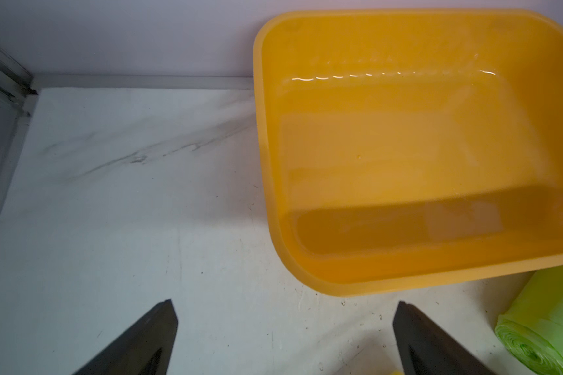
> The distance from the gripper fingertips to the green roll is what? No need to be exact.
226 millimetres in a straight line.
